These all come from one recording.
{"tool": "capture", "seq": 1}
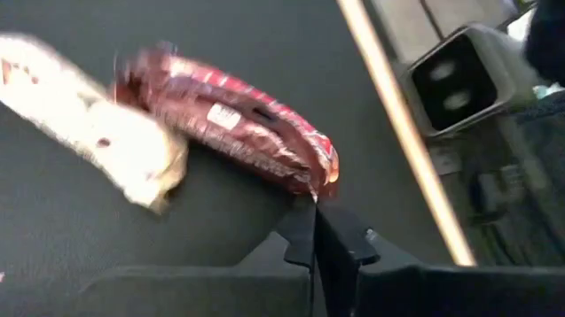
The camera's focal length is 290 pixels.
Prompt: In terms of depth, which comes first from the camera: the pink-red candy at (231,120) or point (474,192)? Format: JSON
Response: {"estimate": "pink-red candy at (231,120)"}

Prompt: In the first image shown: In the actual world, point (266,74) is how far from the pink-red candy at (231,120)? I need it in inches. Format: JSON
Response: {"estimate_in": 2.2}

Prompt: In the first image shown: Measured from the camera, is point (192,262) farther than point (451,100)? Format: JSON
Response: {"estimate": false}

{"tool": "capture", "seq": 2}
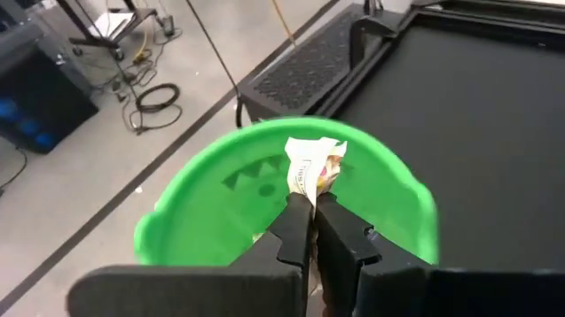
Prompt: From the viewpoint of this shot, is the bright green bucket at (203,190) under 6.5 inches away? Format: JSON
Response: {"estimate": false}

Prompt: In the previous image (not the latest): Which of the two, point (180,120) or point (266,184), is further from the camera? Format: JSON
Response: {"estimate": "point (266,184)"}

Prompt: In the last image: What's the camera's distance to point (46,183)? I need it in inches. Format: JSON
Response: {"estimate_in": 67.3}

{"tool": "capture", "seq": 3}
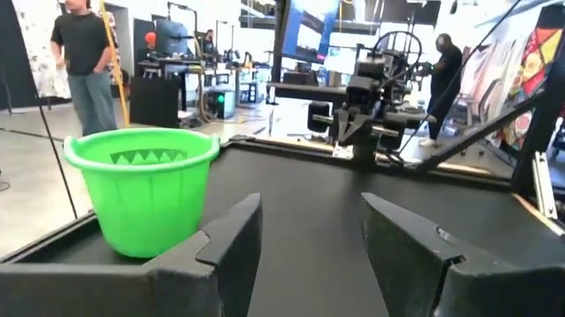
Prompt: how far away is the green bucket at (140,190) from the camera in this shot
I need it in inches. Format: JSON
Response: {"estimate_in": 11.8}

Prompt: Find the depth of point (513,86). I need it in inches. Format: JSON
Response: {"estimate_in": 110.5}

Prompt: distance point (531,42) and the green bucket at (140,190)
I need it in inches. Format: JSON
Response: {"estimate_in": 143.2}

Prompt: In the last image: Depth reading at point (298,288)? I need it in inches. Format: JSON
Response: {"estimate_in": 12.7}

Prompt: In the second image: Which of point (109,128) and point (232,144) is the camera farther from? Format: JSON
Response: {"estimate": "point (109,128)"}

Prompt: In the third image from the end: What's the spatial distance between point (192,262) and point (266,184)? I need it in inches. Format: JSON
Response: {"estimate_in": 1.6}

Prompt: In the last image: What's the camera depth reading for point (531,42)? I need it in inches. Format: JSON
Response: {"estimate_in": 105.5}

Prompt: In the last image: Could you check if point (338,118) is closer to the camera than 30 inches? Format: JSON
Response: {"estimate": true}

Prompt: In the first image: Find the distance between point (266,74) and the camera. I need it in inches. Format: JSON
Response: {"estimate_in": 5.6}

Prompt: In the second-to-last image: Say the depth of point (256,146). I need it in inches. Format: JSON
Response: {"estimate_in": 8.7}

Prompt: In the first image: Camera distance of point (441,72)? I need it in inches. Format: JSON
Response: {"estimate_in": 6.0}

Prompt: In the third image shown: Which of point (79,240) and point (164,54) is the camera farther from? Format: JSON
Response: {"estimate": "point (164,54)"}

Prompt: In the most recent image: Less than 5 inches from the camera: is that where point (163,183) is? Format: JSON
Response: {"estimate": false}

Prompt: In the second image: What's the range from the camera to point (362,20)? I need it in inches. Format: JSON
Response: {"estimate_in": 18.1}

